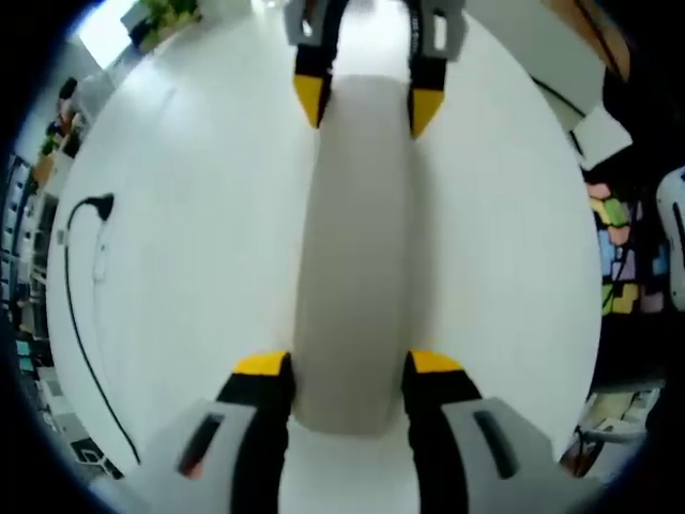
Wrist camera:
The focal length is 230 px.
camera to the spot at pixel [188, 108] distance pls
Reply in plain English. Close to 0.173 metres.
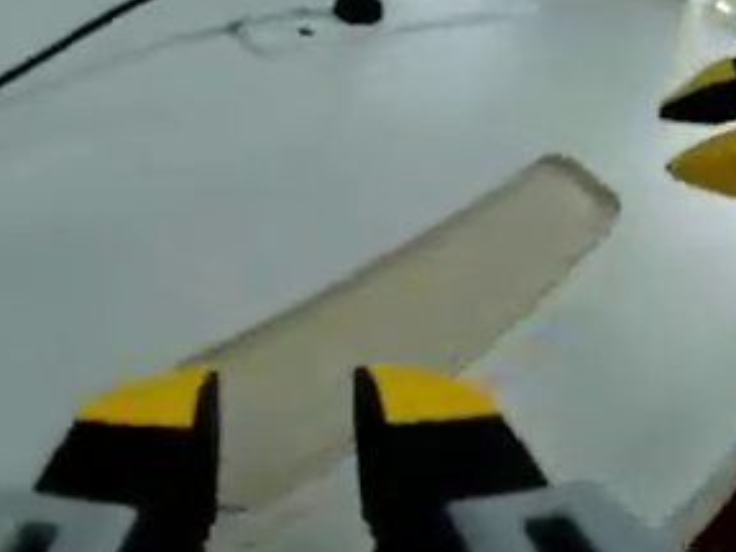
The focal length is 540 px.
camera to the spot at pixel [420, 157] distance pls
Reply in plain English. Close to 0.266 metres.
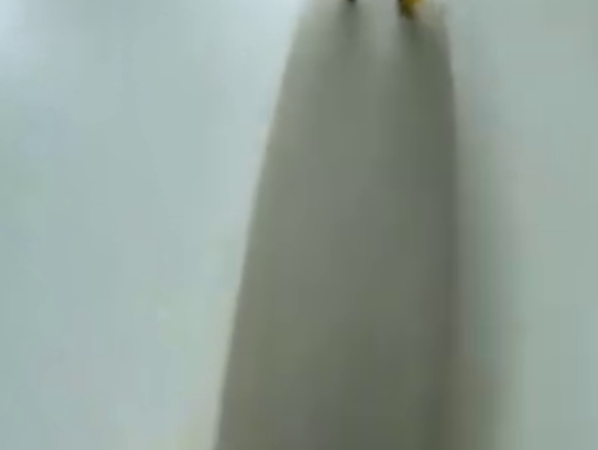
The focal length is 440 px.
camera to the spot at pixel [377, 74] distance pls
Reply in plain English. Close to 0.140 metres.
